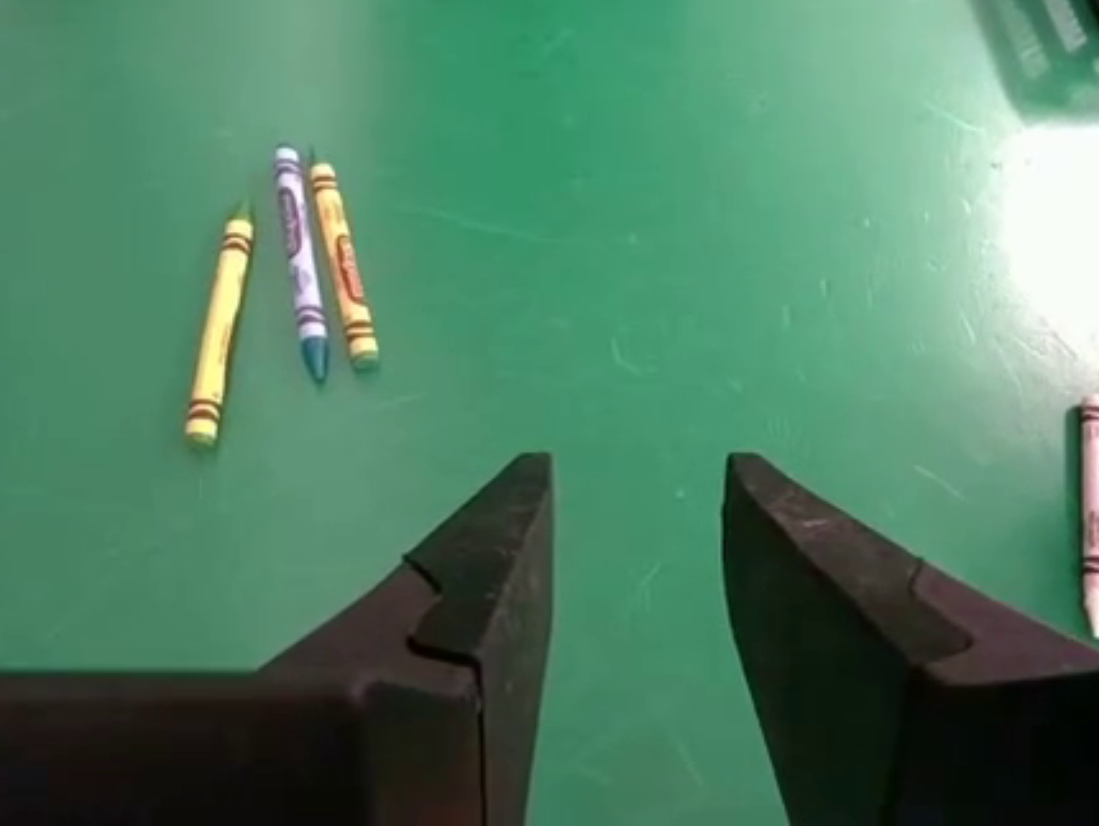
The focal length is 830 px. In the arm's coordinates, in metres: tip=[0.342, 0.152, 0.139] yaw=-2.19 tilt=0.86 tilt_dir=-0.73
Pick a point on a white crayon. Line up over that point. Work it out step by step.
White crayon: at (1095, 407)
Spot straight below the gripper: (546, 664)
Gap right in the picture ≈ 0.205 m
Gap up in the picture ≈ 0.095 m
Picture right, in the arm's axes = (cos(yaw), sin(yaw)) = (cos(-2.19), sin(-2.19)) = (-0.580, -0.814)
Picture up, in the arm's axes = (-sin(yaw), cos(yaw)) = (0.814, -0.580)
Move = gap right × picture right + gap up × picture up = 0.205 × (-0.580, -0.814) + 0.095 × (0.814, -0.580) = (-0.042, -0.222) m
Goal = tip + move = (0.342, 0.152) + (-0.042, -0.222) = (0.300, -0.070) m
Distance to move = √((-0.042)² + (-0.222)²) = 0.226 m
Lined up before the move (within 0.02 m)? 0.226 ≥ 0.02, so no
